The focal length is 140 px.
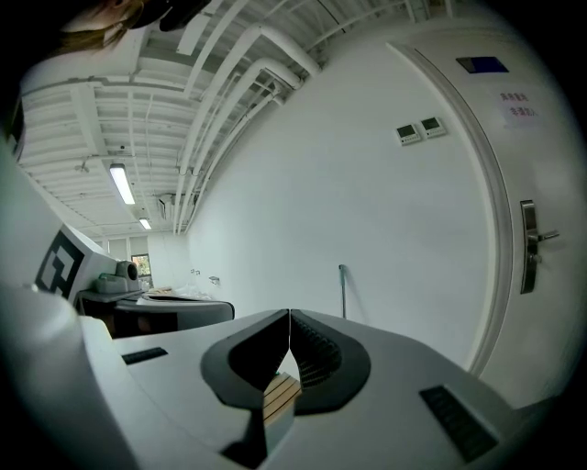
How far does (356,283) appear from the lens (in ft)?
2.072

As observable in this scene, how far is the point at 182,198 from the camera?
7.671ft

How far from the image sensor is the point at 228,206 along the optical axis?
154.4 centimetres

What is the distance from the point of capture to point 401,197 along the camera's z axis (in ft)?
1.585

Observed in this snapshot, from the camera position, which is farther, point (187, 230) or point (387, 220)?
point (187, 230)

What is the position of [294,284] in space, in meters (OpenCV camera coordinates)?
(0.017, 0.328, 0.906)

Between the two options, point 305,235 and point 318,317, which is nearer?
point 318,317

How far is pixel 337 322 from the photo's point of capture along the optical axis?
0.078 metres

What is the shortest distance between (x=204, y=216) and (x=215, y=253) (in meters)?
0.898

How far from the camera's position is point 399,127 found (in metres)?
0.435

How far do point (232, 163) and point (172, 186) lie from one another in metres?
1.688

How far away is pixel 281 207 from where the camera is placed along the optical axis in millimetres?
954

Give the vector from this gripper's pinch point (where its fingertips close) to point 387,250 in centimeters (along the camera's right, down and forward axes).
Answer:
(42.1, 1.1, 42.8)

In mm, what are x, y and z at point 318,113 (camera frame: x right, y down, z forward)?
(165, -766, 698)

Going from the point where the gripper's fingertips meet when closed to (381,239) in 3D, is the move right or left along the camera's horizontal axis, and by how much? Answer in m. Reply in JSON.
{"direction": "right", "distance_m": 0.397}

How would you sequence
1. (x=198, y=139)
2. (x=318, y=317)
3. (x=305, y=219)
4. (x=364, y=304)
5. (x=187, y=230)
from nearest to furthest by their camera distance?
(x=318, y=317), (x=364, y=304), (x=305, y=219), (x=198, y=139), (x=187, y=230)

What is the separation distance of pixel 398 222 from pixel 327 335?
62.0 cm

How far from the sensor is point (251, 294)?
130.7 cm

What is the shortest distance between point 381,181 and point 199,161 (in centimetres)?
182.4

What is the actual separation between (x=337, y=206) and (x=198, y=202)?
273.7 centimetres

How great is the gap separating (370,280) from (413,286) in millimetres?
194

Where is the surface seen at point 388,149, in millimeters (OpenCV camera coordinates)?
(430, -387, 490)

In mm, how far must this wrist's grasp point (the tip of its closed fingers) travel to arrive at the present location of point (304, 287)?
798

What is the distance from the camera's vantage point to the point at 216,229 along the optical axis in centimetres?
187.0

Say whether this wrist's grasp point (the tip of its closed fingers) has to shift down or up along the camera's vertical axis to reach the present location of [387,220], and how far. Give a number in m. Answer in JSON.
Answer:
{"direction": "up", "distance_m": 0.117}

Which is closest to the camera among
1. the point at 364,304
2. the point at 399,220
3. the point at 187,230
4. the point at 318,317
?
the point at 318,317

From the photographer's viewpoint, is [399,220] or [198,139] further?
[198,139]
